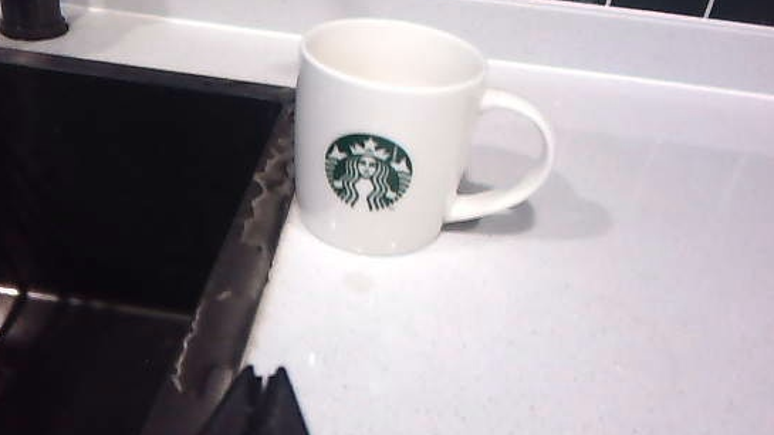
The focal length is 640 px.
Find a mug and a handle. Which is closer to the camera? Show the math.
Mug: at (391, 97), depth ≈ 26.2 cm
Handle: at (470, 206), depth ≈ 31.8 cm
Depths: 26.2 < 31.8
Answer: mug
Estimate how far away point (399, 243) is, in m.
0.307
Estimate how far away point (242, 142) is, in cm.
44.8
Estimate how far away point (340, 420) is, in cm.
23.3
